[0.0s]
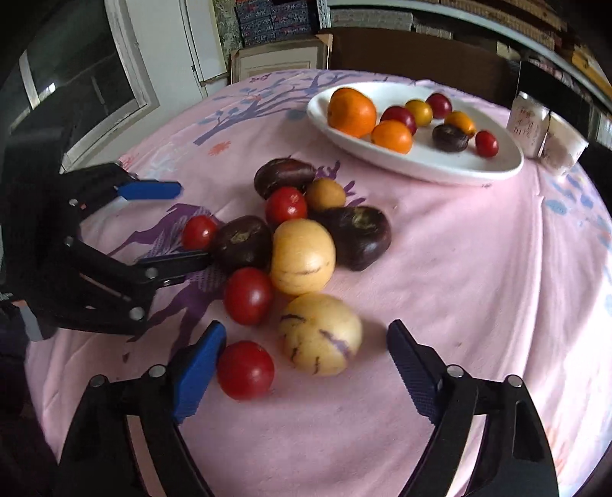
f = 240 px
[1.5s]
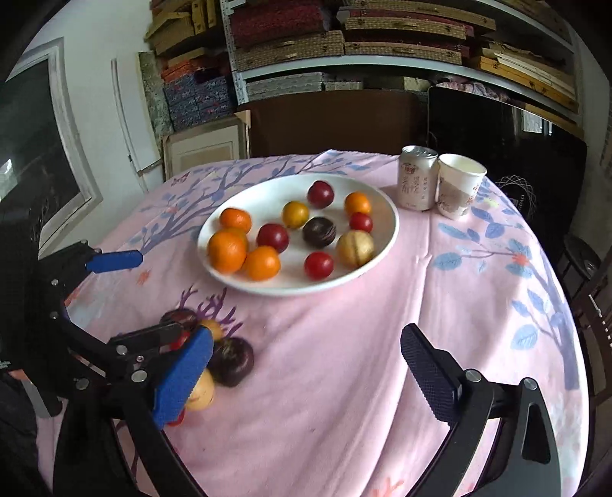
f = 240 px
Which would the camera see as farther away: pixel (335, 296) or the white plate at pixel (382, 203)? The white plate at pixel (382, 203)
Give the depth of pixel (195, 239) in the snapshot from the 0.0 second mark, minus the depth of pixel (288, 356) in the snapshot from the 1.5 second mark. -1.8 inches
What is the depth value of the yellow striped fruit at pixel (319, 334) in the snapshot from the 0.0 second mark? Approximately 3.7 inches
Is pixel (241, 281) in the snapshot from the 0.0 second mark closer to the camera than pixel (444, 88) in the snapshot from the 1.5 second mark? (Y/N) Y
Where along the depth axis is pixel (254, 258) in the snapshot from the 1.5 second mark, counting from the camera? Approximately 9.2 inches
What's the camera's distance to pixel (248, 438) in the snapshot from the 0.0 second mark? Approximately 3.6 inches
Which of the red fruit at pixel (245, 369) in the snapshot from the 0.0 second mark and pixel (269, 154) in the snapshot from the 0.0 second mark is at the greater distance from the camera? Pixel (269, 154) in the snapshot from the 0.0 second mark
